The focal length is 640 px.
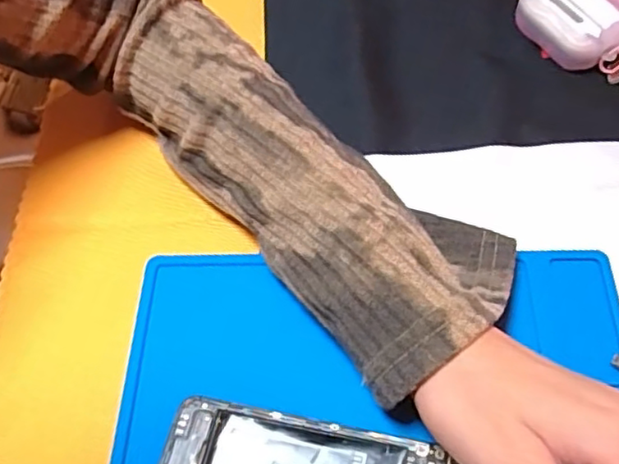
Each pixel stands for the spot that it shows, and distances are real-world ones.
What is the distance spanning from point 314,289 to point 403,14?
8.81 inches

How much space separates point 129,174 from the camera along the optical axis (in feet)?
1.159

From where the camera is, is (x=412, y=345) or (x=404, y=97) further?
(x=404, y=97)

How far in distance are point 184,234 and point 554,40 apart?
247mm

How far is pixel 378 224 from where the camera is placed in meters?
0.267

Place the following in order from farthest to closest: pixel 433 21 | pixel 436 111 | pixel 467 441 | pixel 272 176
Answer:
pixel 433 21, pixel 436 111, pixel 272 176, pixel 467 441

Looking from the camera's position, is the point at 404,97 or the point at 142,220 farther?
the point at 404,97

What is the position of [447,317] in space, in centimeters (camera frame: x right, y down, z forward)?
(5.4, 3.3, 24.4)

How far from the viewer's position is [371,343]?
255 mm

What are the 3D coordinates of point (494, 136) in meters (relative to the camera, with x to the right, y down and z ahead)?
(0.106, -0.054, 0.353)

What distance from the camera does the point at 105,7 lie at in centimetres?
31.9

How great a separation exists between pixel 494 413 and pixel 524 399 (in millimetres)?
12

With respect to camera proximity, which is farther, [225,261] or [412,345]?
[225,261]

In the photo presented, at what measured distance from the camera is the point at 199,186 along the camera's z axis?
0.330 meters

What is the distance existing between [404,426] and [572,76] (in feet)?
0.796

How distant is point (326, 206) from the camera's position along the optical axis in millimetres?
272

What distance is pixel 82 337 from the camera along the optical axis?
1.024 feet

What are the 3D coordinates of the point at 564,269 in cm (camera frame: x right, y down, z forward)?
(12.7, 1.9, 30.7)

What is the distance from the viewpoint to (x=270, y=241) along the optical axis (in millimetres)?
298

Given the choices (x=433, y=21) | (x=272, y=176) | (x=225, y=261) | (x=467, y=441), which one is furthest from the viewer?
(x=433, y=21)

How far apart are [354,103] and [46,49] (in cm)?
16.5

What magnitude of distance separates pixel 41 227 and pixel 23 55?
3.43 inches

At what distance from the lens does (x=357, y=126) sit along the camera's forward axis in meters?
0.364
